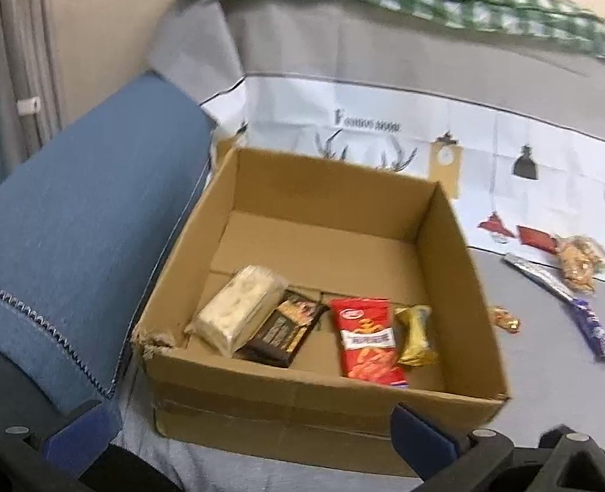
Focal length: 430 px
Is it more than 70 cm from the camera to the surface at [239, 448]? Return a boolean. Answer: false
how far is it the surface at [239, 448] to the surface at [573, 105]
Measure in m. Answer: about 0.851 m
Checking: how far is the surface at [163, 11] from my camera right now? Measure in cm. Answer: about 84.8 cm
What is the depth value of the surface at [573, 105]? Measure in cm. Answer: about 71.6 cm
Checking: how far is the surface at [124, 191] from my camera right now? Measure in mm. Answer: about 421 mm
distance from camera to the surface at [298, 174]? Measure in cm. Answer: about 56.1 cm
